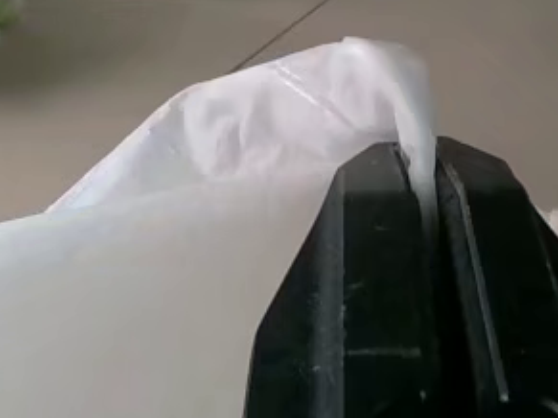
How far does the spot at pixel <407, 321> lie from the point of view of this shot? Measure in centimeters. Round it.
6 cm
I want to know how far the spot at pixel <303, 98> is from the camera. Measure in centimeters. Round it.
12 cm
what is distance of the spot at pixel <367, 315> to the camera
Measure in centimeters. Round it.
6 cm
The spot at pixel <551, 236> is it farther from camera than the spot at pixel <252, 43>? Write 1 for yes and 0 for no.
0
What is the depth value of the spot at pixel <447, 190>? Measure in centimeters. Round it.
8 cm
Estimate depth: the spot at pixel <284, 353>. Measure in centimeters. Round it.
7 cm
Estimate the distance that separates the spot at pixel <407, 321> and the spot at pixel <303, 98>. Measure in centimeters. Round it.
6 cm
